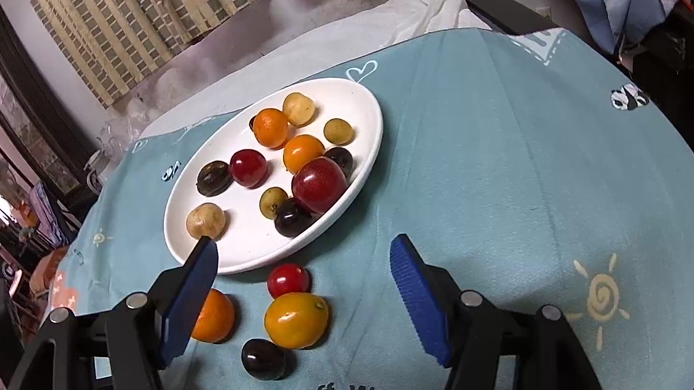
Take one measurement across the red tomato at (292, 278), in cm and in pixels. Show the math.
True size ≈ 3.1 cm
Edges: (266, 283), (310, 275)
Apparent size = sqrt((310 - 266)^2 + (283 - 275)^2) = 45 px
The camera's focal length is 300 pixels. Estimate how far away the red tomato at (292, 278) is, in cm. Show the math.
Distance = focal length * true size / apparent size = 300 * 3.1 / 45 = 20.7 cm
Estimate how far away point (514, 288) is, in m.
0.117
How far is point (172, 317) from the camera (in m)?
0.068
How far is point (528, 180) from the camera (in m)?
0.145
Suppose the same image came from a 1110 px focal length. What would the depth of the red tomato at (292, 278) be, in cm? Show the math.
Distance = focal length * true size / apparent size = 1110 * 3.1 / 45 = 76.5 cm
